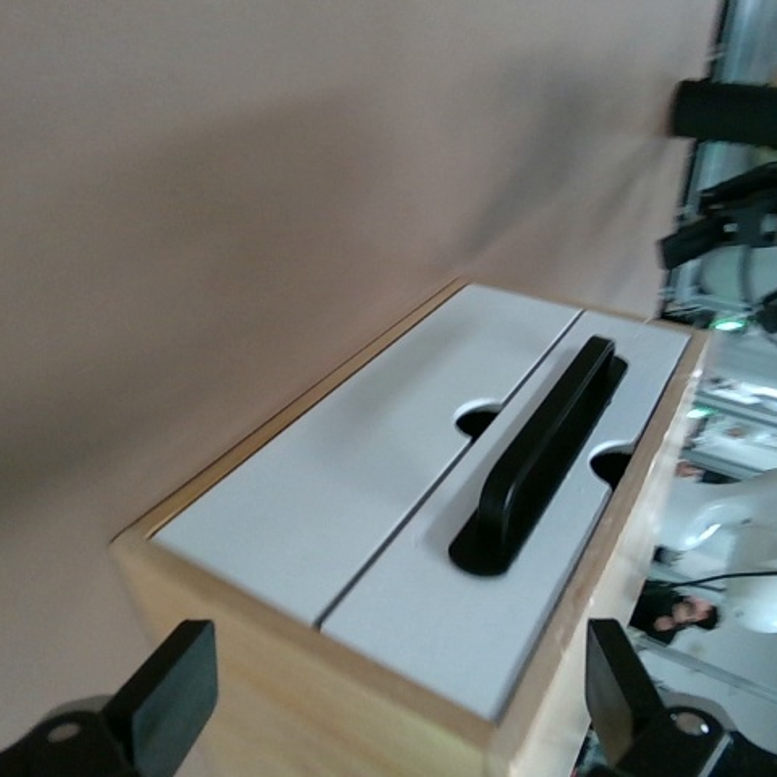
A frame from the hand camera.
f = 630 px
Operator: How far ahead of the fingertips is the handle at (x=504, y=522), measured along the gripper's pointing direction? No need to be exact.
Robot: around 0.11 metres
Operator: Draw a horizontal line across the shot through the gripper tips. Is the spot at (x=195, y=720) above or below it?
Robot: below
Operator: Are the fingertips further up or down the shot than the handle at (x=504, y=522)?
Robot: down
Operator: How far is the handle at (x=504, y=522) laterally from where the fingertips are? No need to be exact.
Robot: right by 0.04 metres
